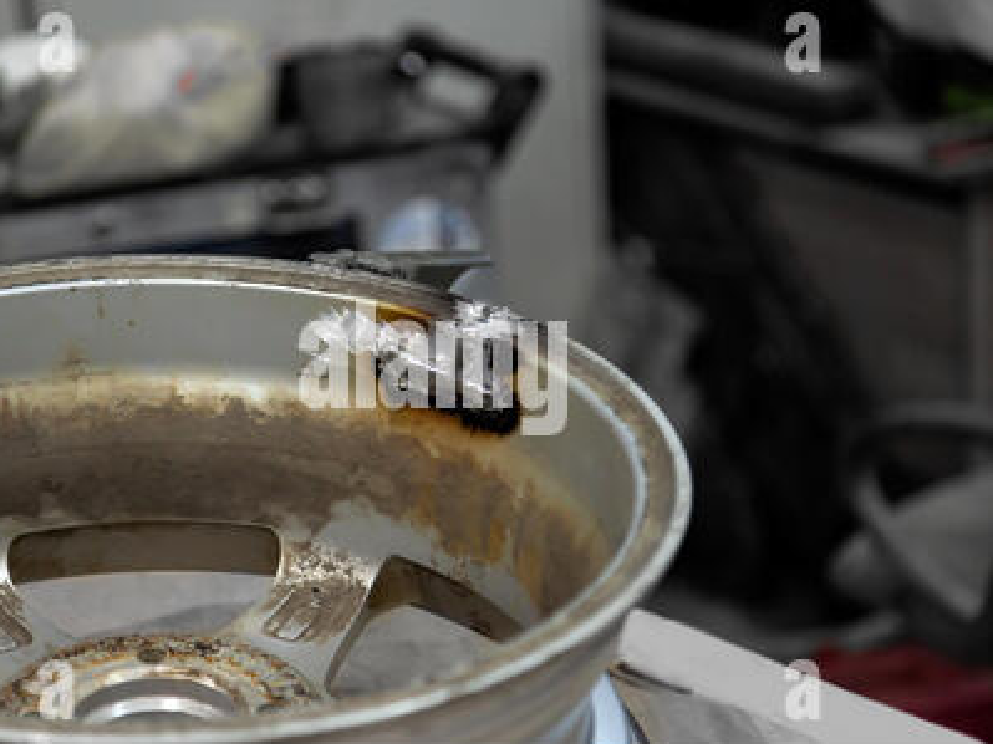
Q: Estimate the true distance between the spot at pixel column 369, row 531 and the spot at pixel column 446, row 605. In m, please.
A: 0.06 m
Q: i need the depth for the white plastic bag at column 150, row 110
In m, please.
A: 2.50 m
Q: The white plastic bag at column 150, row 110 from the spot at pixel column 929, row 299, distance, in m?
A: 1.11 m
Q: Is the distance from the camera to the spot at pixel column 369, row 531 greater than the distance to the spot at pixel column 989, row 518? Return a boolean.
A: false
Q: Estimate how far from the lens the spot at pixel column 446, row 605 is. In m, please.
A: 1.31 m
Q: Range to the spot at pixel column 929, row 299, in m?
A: 3.07 m
